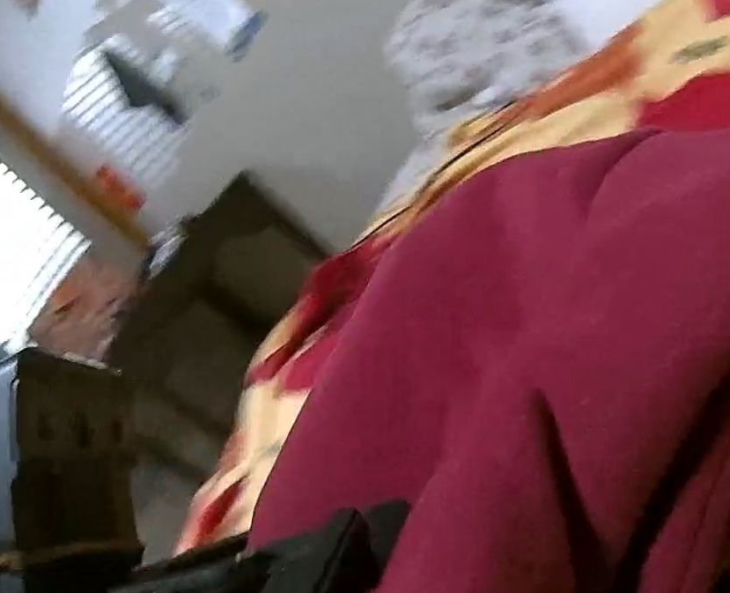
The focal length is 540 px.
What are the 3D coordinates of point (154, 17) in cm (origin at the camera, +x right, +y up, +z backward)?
(-76.4, 95.8, -159.0)

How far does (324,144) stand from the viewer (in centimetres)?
172.1

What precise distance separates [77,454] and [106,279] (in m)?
2.199

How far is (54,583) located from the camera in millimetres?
132

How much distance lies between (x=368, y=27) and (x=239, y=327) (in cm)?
173.1

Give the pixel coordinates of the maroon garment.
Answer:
(581, 320)

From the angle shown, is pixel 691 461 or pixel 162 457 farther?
pixel 162 457

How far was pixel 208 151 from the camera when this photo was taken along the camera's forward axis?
1969mm

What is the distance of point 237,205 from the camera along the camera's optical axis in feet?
6.285

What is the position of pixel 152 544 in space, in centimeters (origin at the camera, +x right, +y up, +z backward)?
(-104.1, -107.2, -220.0)

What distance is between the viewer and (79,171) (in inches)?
96.15

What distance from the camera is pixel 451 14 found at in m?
0.914

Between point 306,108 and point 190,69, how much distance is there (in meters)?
0.473

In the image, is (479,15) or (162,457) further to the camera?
(162,457)

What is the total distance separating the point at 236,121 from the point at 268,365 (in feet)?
4.599

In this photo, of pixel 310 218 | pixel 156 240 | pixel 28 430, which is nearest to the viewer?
pixel 28 430

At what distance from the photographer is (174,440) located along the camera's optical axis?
7.500 ft

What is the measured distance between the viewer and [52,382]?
0.168 meters
